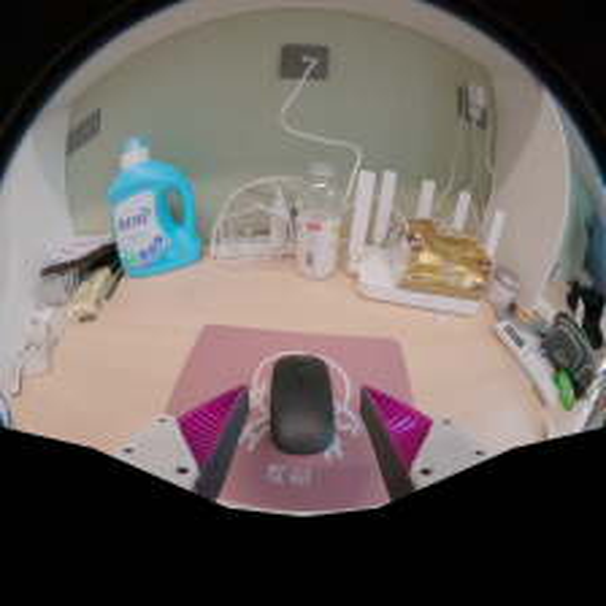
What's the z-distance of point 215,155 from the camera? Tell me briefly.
Looks like 373 millimeters.
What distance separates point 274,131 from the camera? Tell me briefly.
351 millimeters, roughly.
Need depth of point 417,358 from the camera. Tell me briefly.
Looks like 268 millimeters.
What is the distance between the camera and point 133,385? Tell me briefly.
Roughly 215 millimeters from the viewpoint.
